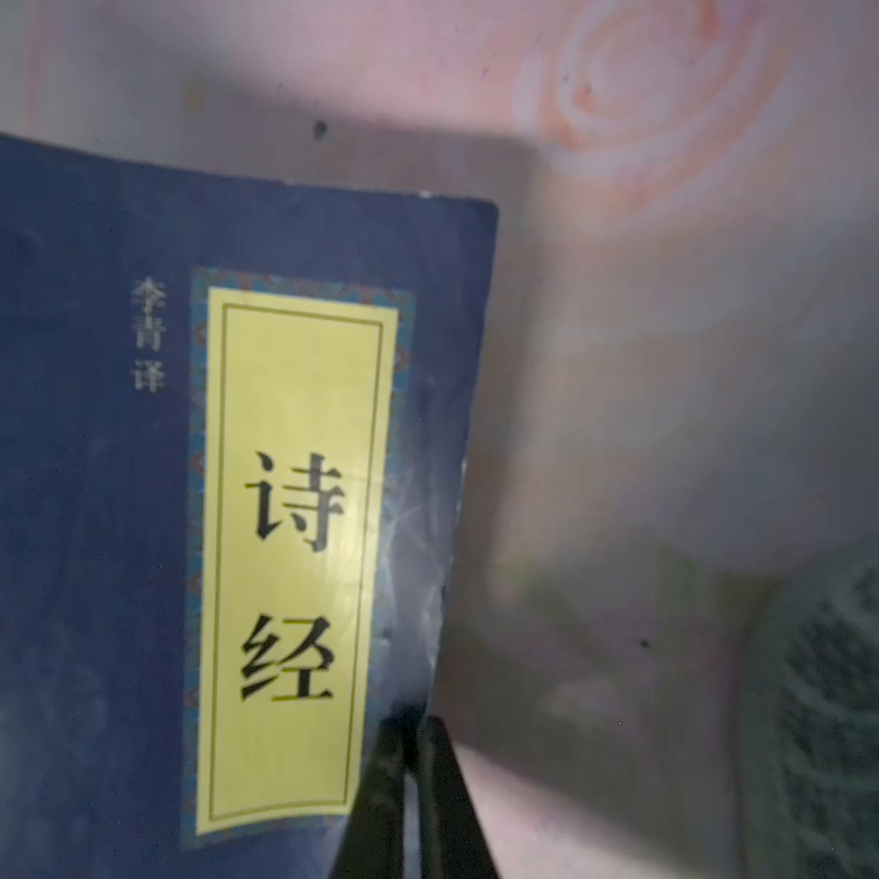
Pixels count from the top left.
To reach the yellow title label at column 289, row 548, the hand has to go left.
